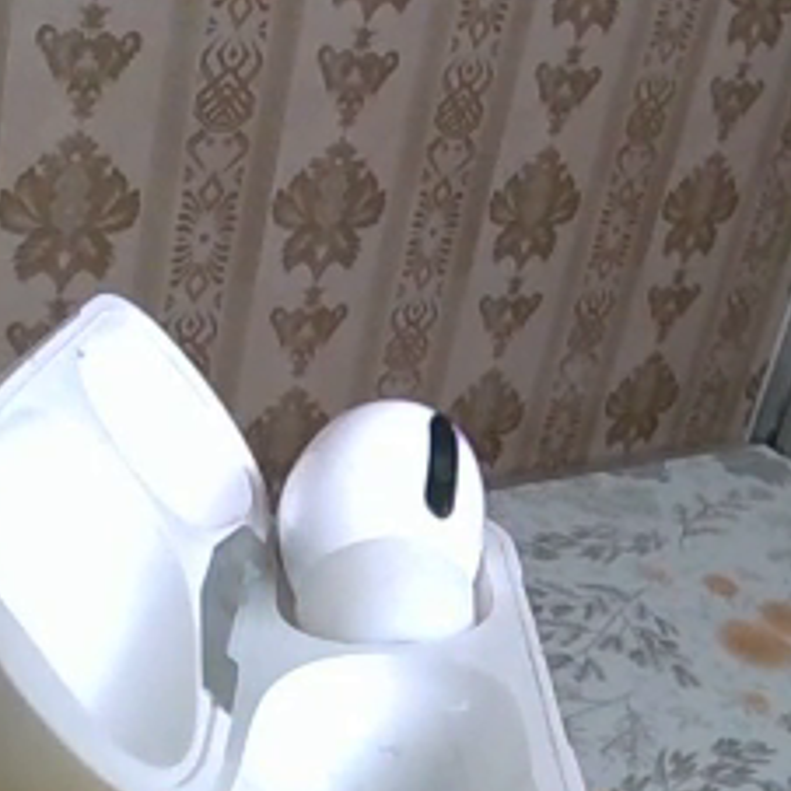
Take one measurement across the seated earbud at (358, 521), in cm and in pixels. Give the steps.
Real size ≈ 1.4 cm
Opposite edges: (278, 521), (481, 521)
Apparent size = 481 − 278 = 203 px
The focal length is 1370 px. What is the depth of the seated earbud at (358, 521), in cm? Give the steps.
Distance from the camera = focal length × real size ÷ apparent size = 1370 × 1.4 ÷ 203 = 9.4 cm
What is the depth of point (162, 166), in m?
0.631
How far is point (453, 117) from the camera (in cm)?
71.4
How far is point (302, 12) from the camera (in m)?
0.636
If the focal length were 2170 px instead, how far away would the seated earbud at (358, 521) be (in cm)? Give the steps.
Distance from the camera = focal length × real size ÷ apparent size = 2170 × 1.4 ÷ 203 = 15.0 cm
